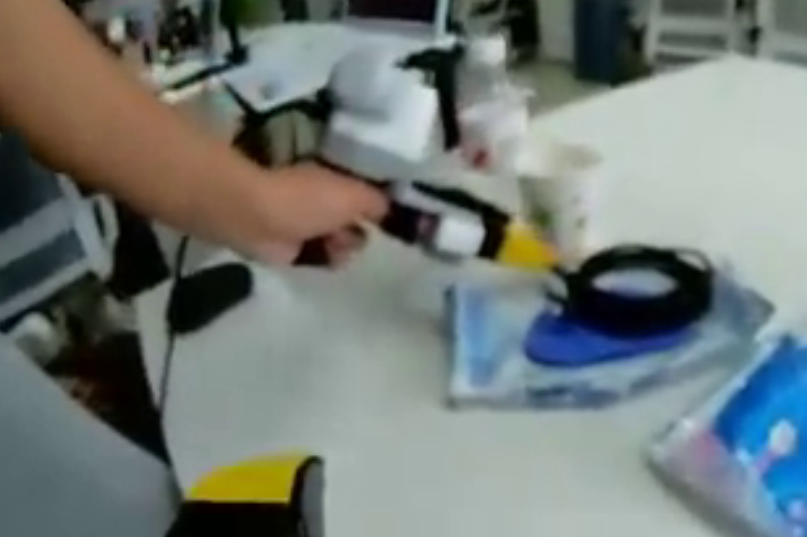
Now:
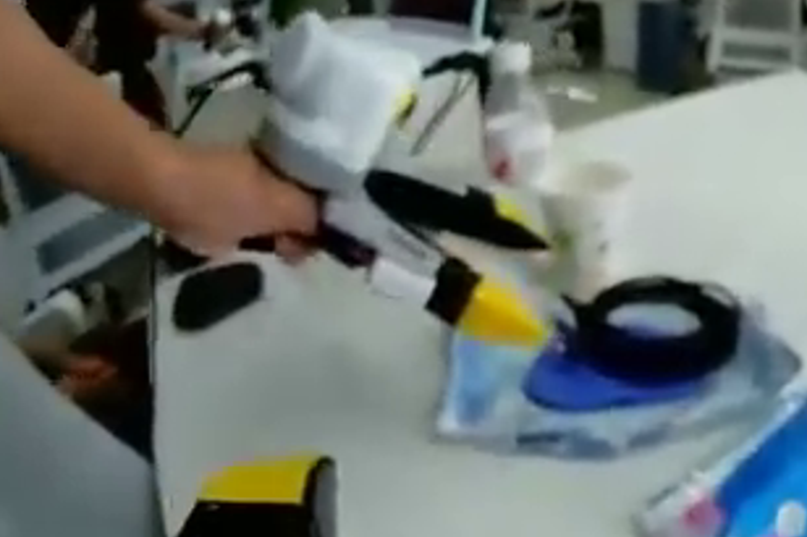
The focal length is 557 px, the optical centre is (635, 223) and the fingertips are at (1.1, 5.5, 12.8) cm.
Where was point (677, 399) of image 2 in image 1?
[666, 348]
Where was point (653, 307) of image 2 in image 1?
[634, 273]
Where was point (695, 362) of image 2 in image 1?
[678, 316]
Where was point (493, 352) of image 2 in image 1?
[496, 321]
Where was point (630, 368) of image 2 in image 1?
[620, 325]
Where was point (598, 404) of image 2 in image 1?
[594, 359]
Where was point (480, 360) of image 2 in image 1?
[484, 329]
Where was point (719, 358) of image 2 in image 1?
[698, 311]
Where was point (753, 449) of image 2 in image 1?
[741, 383]
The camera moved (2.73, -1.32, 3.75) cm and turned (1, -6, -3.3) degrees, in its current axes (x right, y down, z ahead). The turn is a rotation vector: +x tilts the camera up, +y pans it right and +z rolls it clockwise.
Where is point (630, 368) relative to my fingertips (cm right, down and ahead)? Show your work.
Same point in image 1: (620, 325)
Lens distortion: small
Corrected for the turn = (620, 325) rotated by (-1, 6, 3.3) degrees = (672, 336)
Disparity in x = 672 - 630 = 42 px
Pixels from centre = 672 - 635 = 37 px
Depth = (focal length * move right - pixels from centre * move ahead) / disparity = (557 * 2.73 - 37 * 3.75) / 42 = (1520.61 - 138.75) / 42 = 1381.86 / 42 = 32.9 cm
Right of the camera = (x - centre x) * depth / focal length = (630 - 635) * 32.9 / 557 = -0.3 cm
Down from the camera = (y - centre y) * depth / focal length = (368 - 223) * 32.9 / 557 = 8.6 cm
From the fingertips = (right, down, depth) - fingertips = (-0.3, 8.6, 32.9) - (1.1, 5.5, 12.8) = (-1.4, 3.1, 20.1) cm
Between the fingers? no
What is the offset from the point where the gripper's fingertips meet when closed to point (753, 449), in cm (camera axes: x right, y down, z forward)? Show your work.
Same point in image 1: (741, 383)
Lens distortion: too large to triangulate
Estimated depth: about 28.0 cm
Right of the camera: about 6.4 cm
Down from the camera: about 12.3 cm
From the fingertips = (right, down, depth) - fingertips = (6.4, 12.3, 28.0) - (1.1, 5.5, 12.8) = (5.3, 6.8, 15.2) cm
Between the fingers? no
